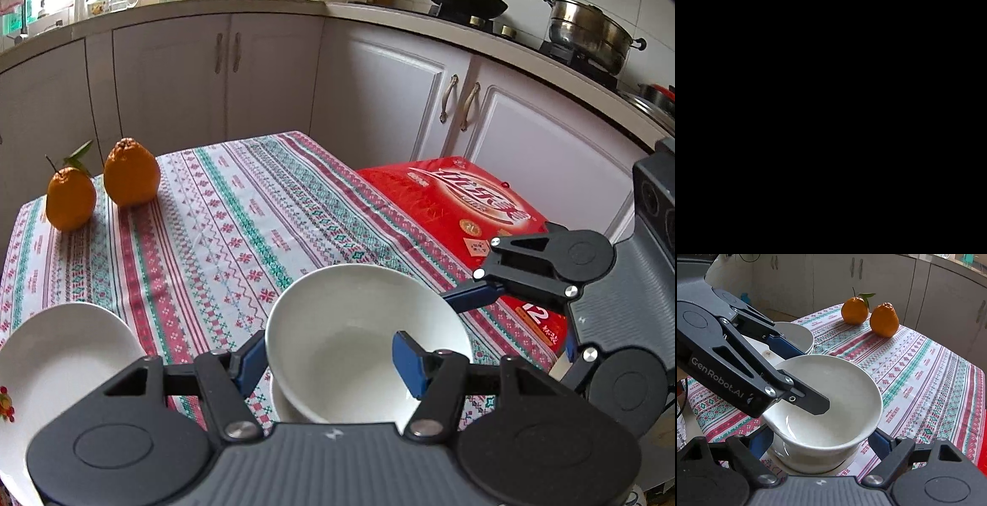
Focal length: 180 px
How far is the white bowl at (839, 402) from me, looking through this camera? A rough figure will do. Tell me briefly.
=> The depth is 18 centimetres.
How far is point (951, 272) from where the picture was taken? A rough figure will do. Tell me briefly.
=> Close to 68 centimetres.
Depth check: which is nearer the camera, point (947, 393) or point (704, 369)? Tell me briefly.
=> That's point (704, 369).
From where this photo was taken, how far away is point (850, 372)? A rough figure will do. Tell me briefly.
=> 18 centimetres or so.
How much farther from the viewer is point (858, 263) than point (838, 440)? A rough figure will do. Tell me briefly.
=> Approximately 82 centimetres.
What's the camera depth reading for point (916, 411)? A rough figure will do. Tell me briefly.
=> 29 centimetres from the camera.
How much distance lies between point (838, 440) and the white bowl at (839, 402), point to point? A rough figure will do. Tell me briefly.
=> Just about 4 centimetres.
